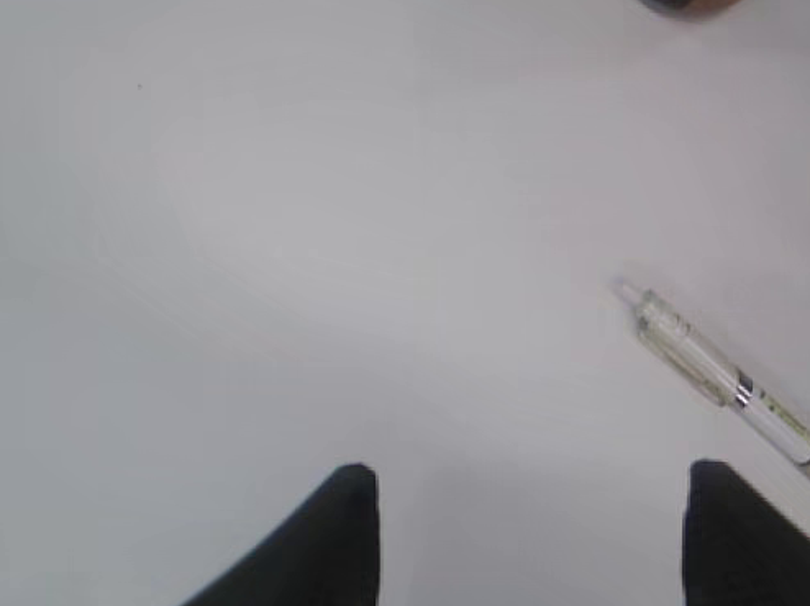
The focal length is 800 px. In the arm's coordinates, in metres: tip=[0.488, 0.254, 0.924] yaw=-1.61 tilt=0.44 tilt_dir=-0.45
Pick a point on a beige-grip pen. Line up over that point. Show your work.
Beige-grip pen: at (666, 331)
Where the gripper would land: (442, 411)
Gap right in the image ≈ 0.078 m
Gap up in the image ≈ 0.028 m
Image right, in the arm's axes = (cos(yaw), sin(yaw)) = (cos(-1.61), sin(-1.61)) = (-0.039, -0.999)
Image up, in the arm's axes = (-sin(yaw), cos(yaw)) = (0.999, -0.039)
Move = gap right × image right + gap up × image up = 0.078 × (-0.039, -0.999) + 0.028 × (0.999, -0.039) = (0.025, -0.079) m
Goal = tip + move = (0.488, 0.254) + (0.025, -0.079) = (0.513, 0.175) m
Length of the move = √(0.025² + (-0.079)²) = 0.083 m
Lined up before the move (within 0.02 m)? 0.083 ≥ 0.02, so no
